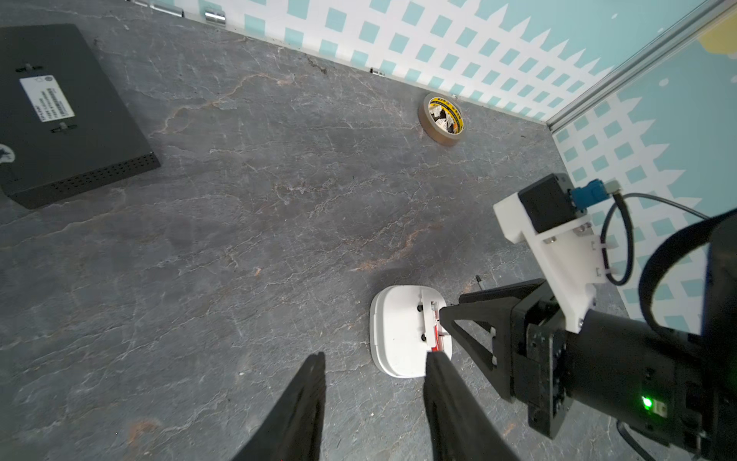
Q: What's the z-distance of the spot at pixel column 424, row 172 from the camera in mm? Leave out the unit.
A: 434
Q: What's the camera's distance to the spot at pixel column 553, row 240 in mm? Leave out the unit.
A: 178
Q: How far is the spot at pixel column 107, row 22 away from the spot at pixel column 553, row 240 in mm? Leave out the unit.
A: 518
